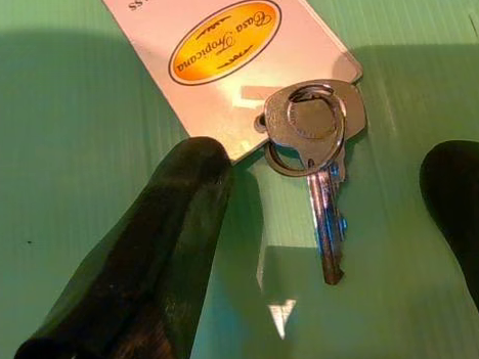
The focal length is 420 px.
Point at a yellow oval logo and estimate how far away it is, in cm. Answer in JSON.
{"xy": [216, 35], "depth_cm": 12.0}
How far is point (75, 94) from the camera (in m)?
0.126
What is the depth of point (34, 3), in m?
0.136
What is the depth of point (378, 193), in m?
0.106
